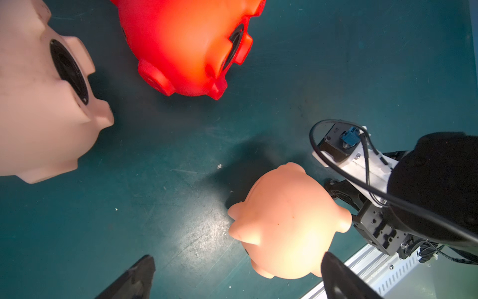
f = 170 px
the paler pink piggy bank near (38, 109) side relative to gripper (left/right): left
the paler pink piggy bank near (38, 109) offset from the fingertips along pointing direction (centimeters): 3.6
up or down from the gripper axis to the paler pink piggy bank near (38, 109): up
